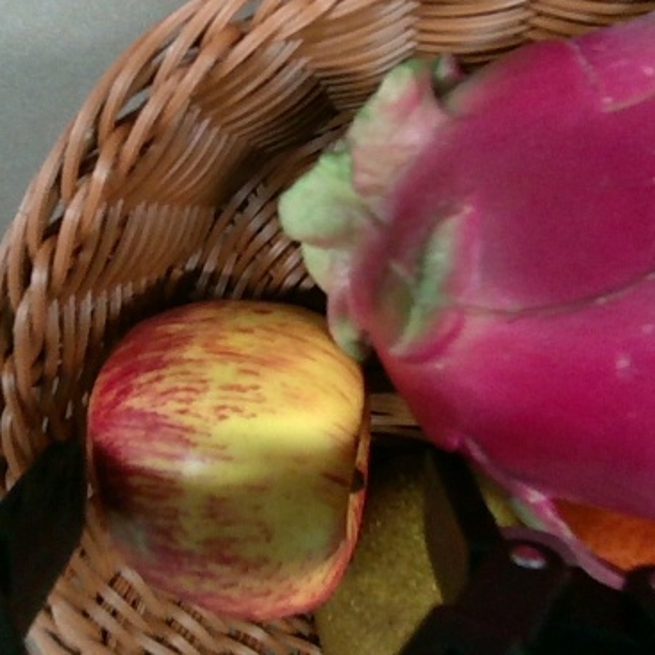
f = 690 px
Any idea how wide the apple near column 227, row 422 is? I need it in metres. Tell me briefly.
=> Around 0.05 m across.
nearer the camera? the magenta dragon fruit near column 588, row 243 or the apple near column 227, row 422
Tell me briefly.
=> Should be the magenta dragon fruit.
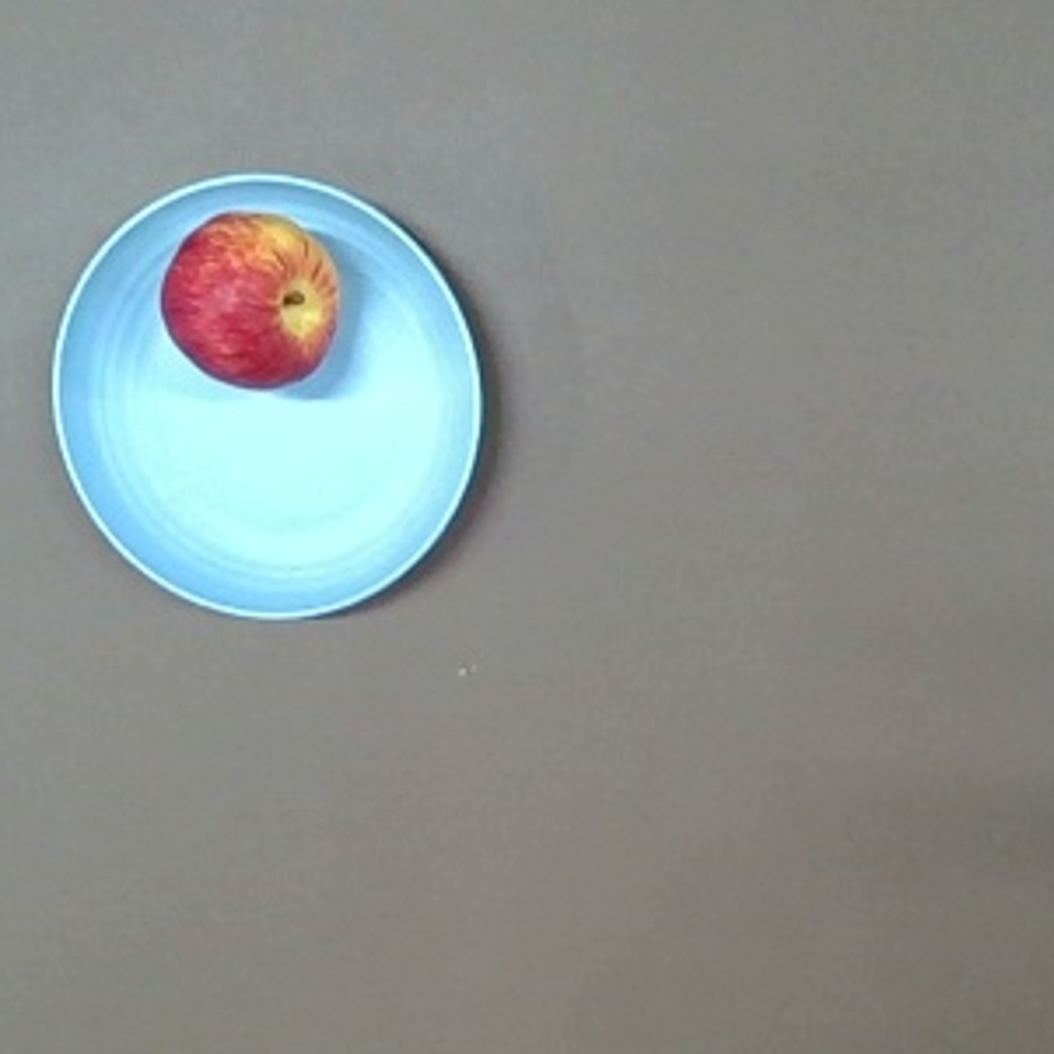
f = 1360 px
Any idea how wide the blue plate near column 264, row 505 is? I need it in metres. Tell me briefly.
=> Around 0.20 m across.
